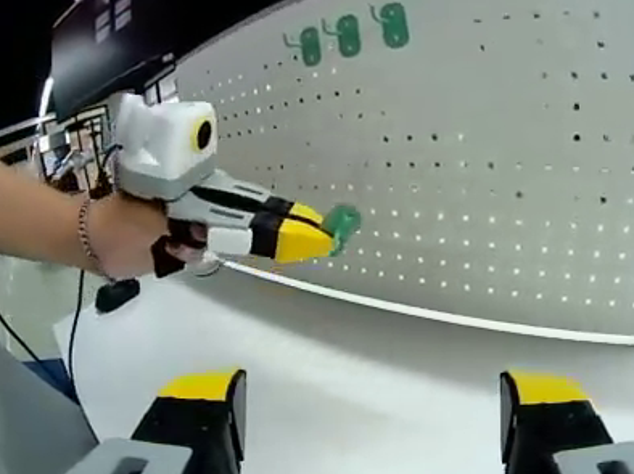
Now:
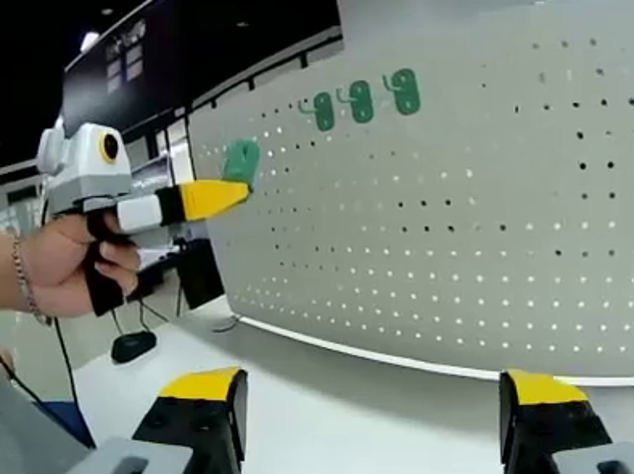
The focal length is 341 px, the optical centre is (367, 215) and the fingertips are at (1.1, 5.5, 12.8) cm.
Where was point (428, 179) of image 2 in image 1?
[415, 113]
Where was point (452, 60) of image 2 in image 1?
out of view
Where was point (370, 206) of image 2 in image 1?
[356, 142]
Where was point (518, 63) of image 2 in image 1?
[512, 1]
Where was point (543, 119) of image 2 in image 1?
[534, 57]
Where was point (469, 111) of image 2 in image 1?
[458, 46]
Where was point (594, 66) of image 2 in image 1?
[591, 9]
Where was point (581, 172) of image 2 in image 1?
[574, 113]
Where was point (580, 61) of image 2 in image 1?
[576, 3]
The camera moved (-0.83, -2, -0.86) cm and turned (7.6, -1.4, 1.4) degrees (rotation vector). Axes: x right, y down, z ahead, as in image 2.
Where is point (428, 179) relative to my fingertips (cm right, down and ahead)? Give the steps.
Match in image 1: (415, 113)
Lens distortion: too large to triangulate
Depth by eye ≈ 32.4 cm
Right of the camera = (x - centre x) × depth / focal length = (428 - 367) × 32.4 / 341 = 5.8 cm
Down from the camera = (y - centre y) × depth / focal length = (179 - 215) × 32.4 / 341 = -3.4 cm
Offset = (right, down, depth) - fingertips = (5.8, -3.4, 32.4) - (1.1, 5.5, 12.8) = (4.7, -8.9, 19.6) cm
Is that point where the fingertips would close? no
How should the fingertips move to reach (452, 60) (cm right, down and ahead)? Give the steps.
Match in image 1: out of view, so can't triangulate
Depth by eye ≈ 28.0 cm
Right of the camera ≈ 7.8 cm
Down from the camera ≈ -14.1 cm
Offset = (right, down, depth) - fingertips = (7.8, -14.1, 28.0) - (1.1, 5.5, 12.8) = (6.7, -19.6, 15.2) cm
Is that point where the fingertips would close? no
